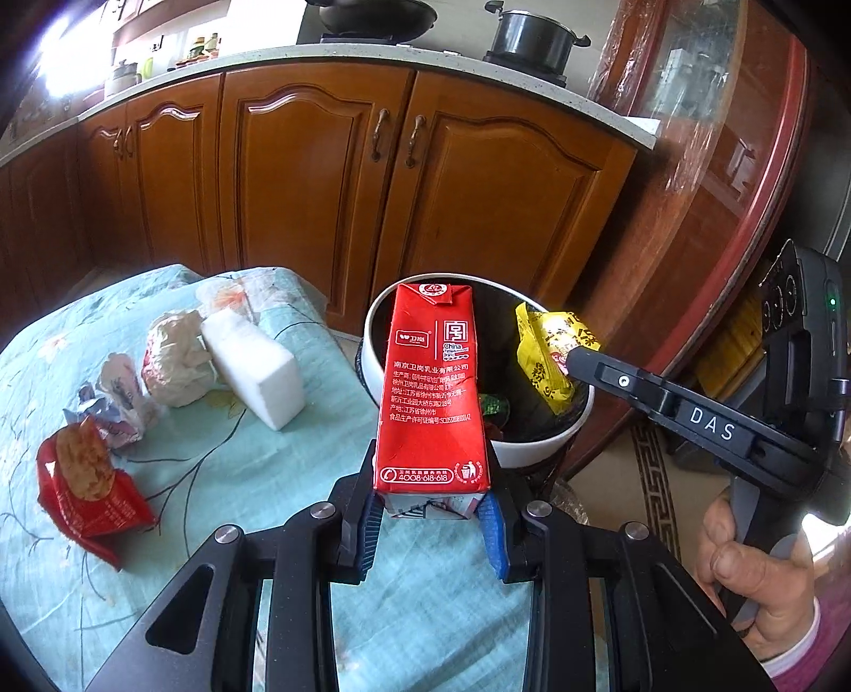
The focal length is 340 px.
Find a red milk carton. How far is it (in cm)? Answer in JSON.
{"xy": [430, 455], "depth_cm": 9.1}
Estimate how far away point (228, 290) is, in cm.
29.3
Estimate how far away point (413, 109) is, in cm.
50.0
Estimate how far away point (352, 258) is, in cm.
75.3
